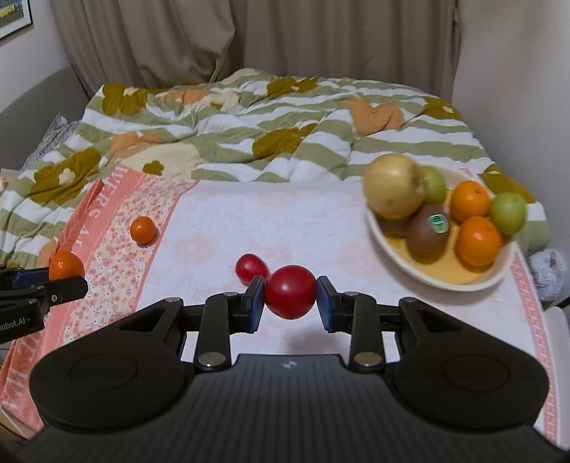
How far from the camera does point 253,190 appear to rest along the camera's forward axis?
372 millimetres

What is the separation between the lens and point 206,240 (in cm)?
31.1

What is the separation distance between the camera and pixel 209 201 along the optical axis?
0.355 meters

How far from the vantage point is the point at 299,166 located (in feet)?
2.021

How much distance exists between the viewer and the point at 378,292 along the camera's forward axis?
0.251 metres

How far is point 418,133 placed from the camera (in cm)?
76.4

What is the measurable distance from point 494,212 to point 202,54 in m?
1.336

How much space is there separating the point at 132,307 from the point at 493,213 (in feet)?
1.390

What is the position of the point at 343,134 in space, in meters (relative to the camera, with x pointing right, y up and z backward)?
(0.159, 0.242, -0.726)

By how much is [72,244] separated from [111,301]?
14.4cm

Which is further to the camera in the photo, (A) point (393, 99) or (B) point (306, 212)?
(A) point (393, 99)

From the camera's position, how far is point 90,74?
1.068 metres

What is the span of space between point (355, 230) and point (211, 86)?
1097mm

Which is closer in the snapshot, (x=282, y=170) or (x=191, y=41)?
(x=282, y=170)

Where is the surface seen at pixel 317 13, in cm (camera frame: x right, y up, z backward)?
(14.0, 98.3, -98.6)

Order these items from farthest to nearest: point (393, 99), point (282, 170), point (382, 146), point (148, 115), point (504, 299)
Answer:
1. point (393, 99)
2. point (148, 115)
3. point (382, 146)
4. point (282, 170)
5. point (504, 299)

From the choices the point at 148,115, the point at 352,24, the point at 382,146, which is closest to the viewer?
the point at 382,146

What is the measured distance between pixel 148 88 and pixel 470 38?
1637 mm

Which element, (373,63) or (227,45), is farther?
(373,63)

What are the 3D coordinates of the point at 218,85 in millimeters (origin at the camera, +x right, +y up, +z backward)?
(-317, 611, -1081)

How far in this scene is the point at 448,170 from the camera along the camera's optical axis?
1.061 feet

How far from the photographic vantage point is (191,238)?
0.315 metres

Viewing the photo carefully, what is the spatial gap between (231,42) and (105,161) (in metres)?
0.762
